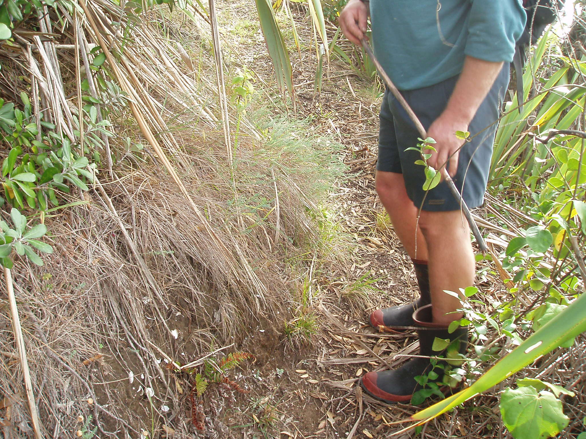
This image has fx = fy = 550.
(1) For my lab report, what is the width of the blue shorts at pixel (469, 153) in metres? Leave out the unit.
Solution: 0.39
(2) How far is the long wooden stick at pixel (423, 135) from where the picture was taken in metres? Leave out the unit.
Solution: 1.26
